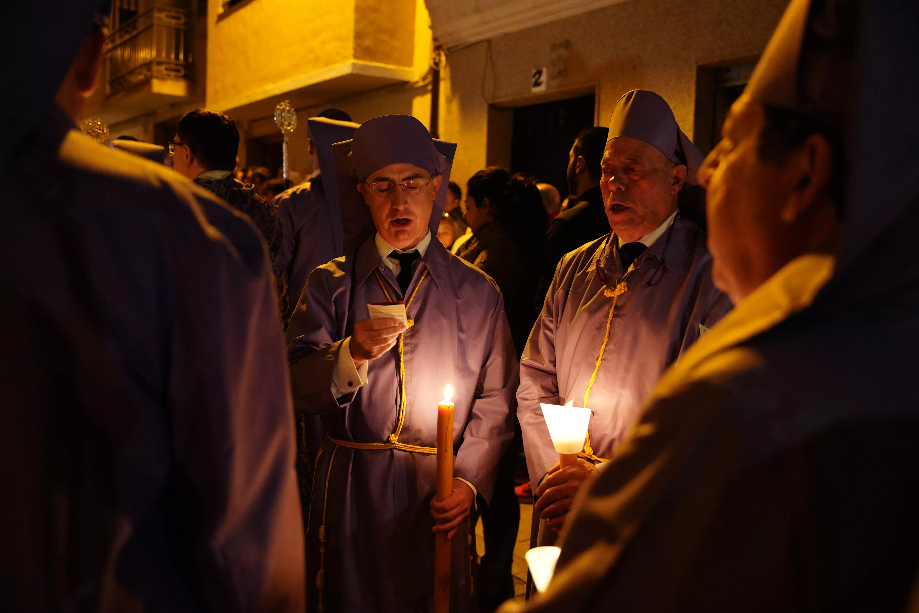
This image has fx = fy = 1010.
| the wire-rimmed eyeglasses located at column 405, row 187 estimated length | 0.13m |
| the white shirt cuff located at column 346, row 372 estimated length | 0.11m |
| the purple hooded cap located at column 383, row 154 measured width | 0.26m |
